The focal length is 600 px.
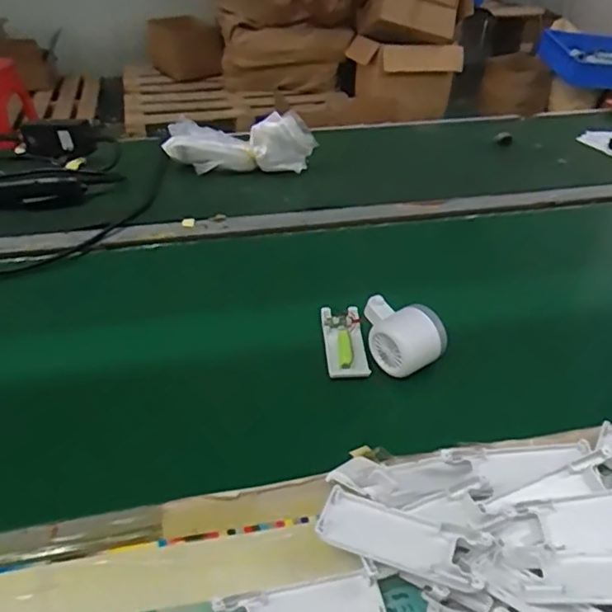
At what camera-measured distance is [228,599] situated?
380 mm

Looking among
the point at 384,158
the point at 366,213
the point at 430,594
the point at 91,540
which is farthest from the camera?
the point at 384,158

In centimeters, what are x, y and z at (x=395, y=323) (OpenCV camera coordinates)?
(8.6, 1.7, 57.5)

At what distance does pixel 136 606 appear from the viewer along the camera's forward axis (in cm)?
38.1

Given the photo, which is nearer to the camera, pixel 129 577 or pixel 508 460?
pixel 129 577

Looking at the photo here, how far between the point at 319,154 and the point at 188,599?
766mm

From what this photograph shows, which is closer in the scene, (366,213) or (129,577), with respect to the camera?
(129,577)

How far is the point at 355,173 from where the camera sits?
990mm

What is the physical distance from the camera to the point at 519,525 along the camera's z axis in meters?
0.396

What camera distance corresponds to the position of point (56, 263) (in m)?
0.744

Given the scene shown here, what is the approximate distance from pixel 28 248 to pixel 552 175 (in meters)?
0.827

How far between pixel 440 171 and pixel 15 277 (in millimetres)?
690

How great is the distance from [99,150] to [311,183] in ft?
1.118

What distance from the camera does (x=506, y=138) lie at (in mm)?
1056

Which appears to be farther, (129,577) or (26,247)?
(26,247)

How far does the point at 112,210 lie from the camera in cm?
87.1

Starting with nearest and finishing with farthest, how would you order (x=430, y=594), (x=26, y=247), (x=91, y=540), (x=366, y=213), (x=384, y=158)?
(x=430, y=594)
(x=91, y=540)
(x=26, y=247)
(x=366, y=213)
(x=384, y=158)

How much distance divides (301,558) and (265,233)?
48.8cm

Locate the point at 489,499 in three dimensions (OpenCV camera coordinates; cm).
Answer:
(12.7, 13.4, 41.1)

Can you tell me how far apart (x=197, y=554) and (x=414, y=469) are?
170mm

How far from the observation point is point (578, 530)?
387 mm

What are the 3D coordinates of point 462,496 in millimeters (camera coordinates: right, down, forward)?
(108, 132, 413)

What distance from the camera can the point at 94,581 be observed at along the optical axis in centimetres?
39.6
